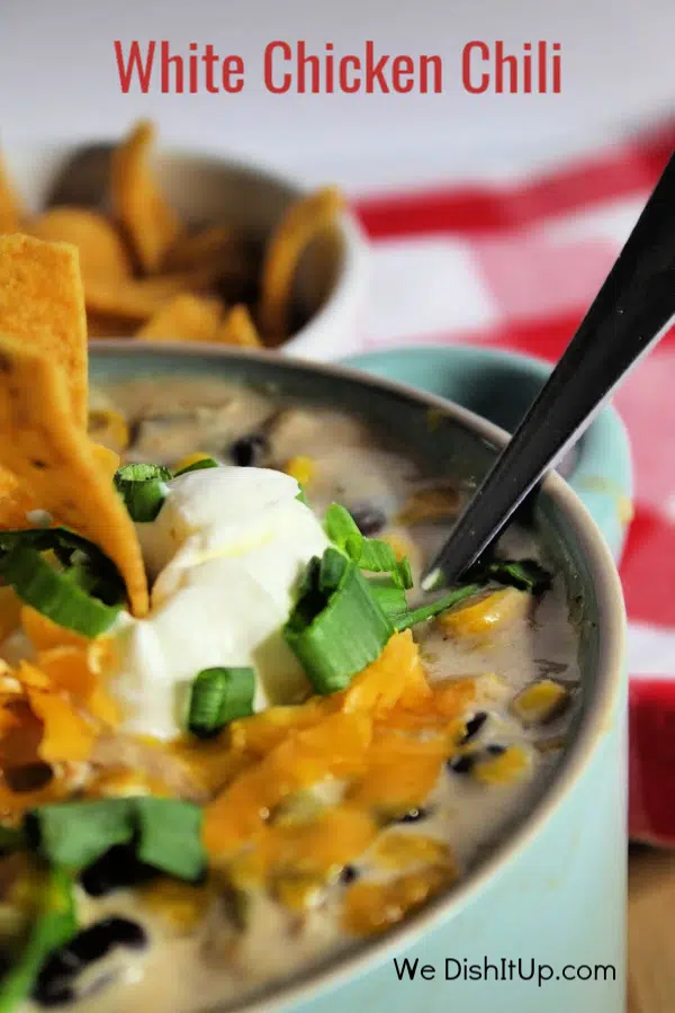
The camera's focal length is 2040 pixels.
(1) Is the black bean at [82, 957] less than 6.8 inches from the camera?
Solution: Nope
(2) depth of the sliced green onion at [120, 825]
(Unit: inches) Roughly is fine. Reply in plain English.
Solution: About 9 inches.
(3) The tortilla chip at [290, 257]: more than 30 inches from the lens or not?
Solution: Nope
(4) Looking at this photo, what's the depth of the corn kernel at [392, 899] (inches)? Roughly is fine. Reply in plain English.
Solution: About 9 inches from the camera.
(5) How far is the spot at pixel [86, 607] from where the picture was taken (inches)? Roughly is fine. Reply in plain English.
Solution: Roughly 10 inches.
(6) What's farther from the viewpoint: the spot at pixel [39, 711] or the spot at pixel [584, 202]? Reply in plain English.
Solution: The spot at pixel [584, 202] is the more distant one.
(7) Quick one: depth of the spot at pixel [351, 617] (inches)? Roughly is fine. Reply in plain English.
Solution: It's 10 inches away.
